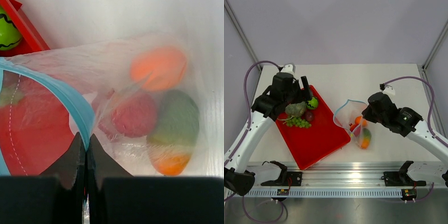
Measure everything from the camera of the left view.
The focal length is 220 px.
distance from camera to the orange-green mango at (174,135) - 33.1 cm.
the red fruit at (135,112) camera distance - 32.2 cm.
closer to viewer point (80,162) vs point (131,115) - Point (80,162).
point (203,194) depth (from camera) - 3.5 cm.
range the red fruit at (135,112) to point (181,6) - 17.5 cm.
